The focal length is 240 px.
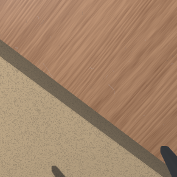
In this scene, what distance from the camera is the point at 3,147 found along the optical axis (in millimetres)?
197

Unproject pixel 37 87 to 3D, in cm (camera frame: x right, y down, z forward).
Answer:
(-3.8, -0.1, 18.3)

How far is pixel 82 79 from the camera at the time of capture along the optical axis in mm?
219

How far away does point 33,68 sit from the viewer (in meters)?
0.206

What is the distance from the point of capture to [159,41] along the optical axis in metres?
0.208

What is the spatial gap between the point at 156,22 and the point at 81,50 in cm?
6.8

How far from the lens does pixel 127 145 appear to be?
0.688 ft

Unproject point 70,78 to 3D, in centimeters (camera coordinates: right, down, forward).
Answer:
(-1.6, -0.9, 21.8)

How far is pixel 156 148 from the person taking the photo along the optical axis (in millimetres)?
237

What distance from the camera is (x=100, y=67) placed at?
0.215 m

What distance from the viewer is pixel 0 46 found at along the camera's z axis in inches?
7.67

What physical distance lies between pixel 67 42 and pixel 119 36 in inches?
1.79

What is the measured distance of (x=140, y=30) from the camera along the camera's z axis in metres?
0.206

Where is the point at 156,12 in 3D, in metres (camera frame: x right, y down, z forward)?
(0.058, -0.064, 0.202)
